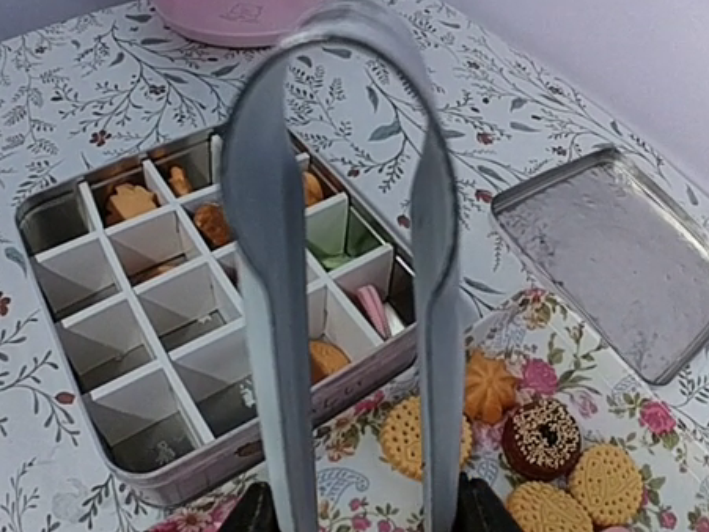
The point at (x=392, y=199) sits thirty-nine centimetres from the camera.
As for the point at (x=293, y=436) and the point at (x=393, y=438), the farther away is the point at (x=393, y=438).
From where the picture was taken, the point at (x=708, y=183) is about forty-seven centimetres away.
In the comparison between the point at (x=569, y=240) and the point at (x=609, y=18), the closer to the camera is the point at (x=569, y=240).
